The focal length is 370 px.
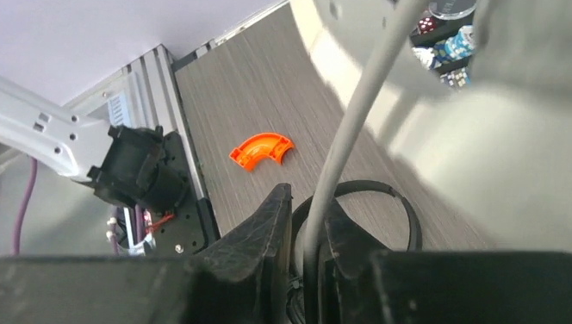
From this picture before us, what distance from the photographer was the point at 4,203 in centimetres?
68.0

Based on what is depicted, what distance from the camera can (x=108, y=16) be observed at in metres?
0.62

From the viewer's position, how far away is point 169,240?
1.637 ft

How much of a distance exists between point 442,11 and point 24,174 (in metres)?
0.73

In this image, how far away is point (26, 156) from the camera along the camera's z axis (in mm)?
714

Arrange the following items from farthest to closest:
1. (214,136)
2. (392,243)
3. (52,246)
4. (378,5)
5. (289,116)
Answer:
(52,246), (214,136), (289,116), (392,243), (378,5)

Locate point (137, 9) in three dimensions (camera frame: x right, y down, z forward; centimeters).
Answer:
(-24.9, -25.6, 63.2)

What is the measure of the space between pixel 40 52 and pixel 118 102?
142 mm

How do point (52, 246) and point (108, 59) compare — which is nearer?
point (52, 246)

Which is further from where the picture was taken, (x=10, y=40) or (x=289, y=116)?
(x=10, y=40)

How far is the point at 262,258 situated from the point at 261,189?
0.41m

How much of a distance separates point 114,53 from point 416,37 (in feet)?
1.75

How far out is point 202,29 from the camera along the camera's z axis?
2.319ft

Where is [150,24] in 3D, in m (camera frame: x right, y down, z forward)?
(-0.238, -0.243, 0.663)

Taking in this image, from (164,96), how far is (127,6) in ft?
0.52

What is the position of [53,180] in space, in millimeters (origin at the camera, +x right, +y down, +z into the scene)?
(-396, 31, 660)

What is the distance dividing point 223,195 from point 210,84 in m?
0.20

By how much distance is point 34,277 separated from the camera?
0.114 ft

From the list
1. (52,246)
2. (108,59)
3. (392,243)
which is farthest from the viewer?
(108,59)

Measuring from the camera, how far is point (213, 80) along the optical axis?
0.61 m

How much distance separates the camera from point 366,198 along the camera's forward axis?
1.405ft

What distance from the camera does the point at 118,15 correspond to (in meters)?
0.63

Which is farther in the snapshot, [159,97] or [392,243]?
[159,97]
